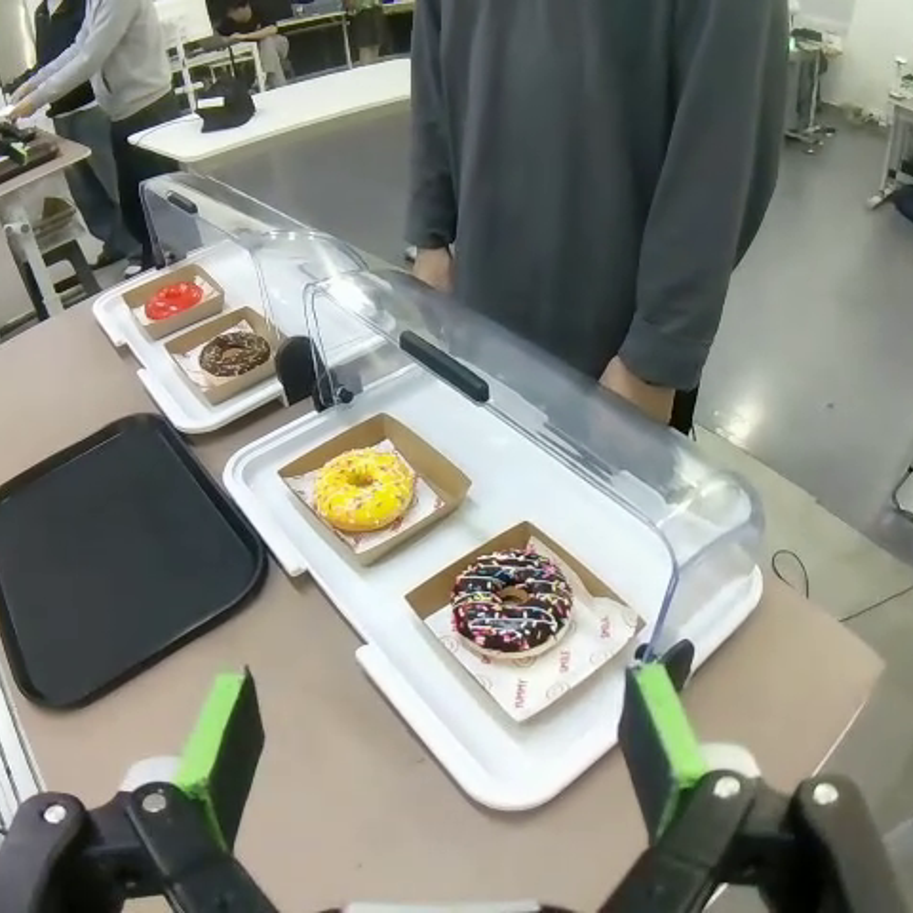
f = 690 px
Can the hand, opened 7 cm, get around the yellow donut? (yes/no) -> no
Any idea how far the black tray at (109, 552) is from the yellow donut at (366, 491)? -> 27.1 cm
